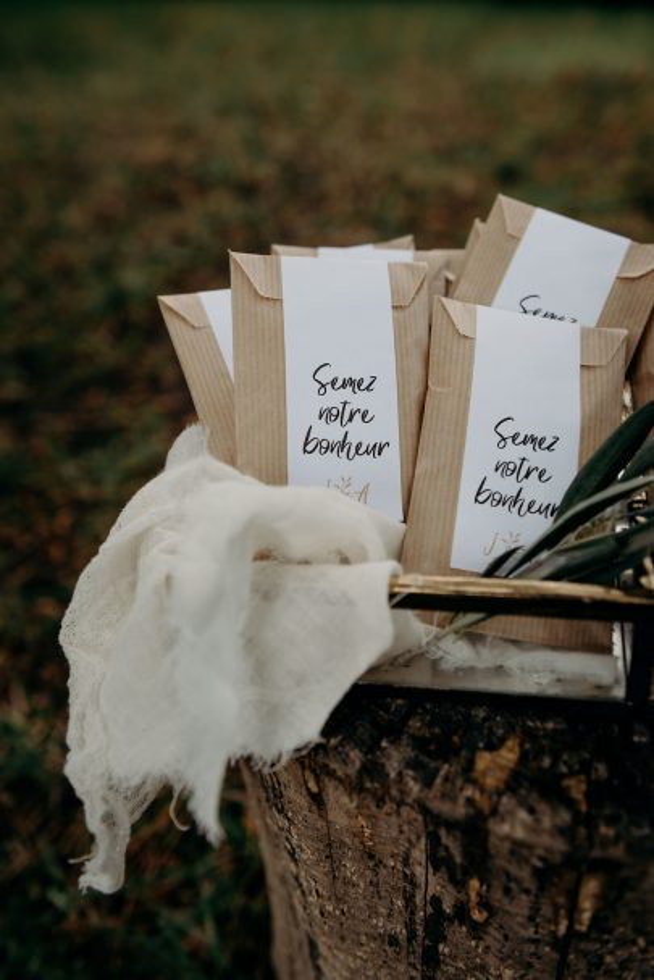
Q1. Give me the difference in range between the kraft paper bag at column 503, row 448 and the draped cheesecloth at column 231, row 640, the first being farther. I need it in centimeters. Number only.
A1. 6.2

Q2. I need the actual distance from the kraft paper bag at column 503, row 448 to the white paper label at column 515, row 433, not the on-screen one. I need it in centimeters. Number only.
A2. 0.7

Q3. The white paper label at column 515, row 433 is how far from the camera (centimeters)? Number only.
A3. 47.4

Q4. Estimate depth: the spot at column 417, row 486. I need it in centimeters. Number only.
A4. 47.4

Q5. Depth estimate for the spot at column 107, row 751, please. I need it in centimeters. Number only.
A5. 44.8

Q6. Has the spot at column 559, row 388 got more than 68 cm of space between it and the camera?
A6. no

